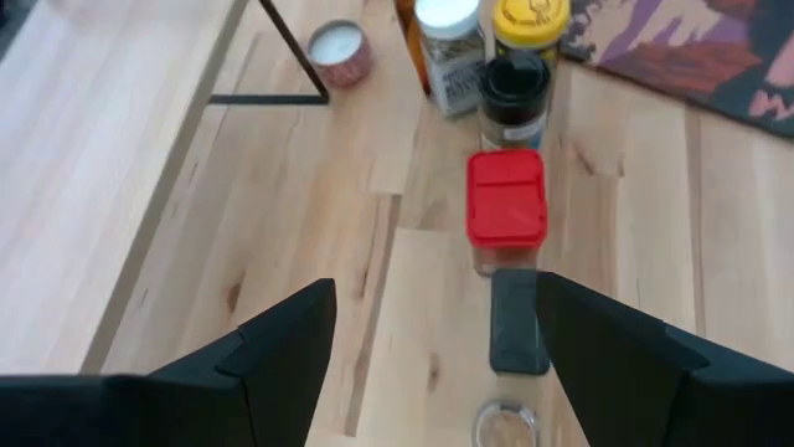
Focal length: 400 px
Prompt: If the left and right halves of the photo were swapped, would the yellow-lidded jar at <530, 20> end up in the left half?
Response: yes

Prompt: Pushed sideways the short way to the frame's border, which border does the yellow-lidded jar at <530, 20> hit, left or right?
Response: right

